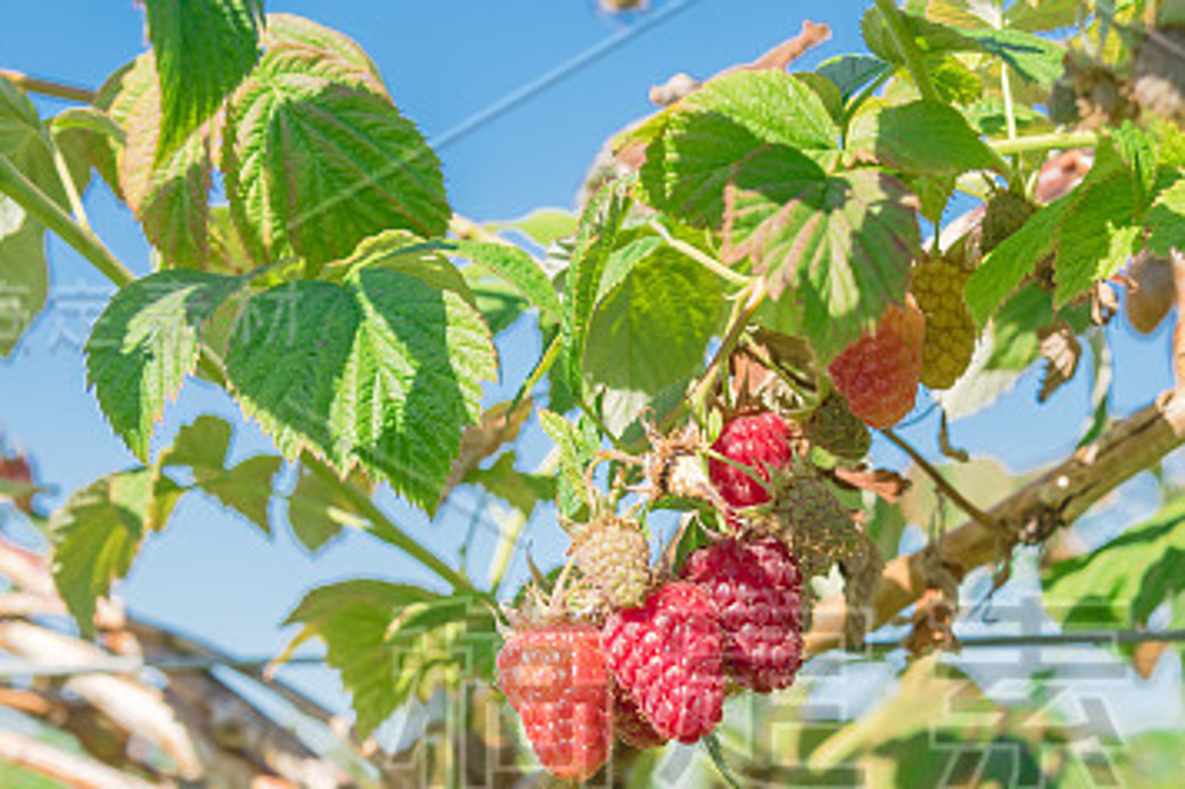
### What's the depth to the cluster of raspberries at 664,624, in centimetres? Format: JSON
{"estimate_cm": 35.1}

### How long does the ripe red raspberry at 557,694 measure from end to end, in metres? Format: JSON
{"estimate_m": 0.025}

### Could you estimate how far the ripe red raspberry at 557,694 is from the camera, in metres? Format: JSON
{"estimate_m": 0.365}

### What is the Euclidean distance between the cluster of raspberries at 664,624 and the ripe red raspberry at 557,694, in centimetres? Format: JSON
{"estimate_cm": 2.5}

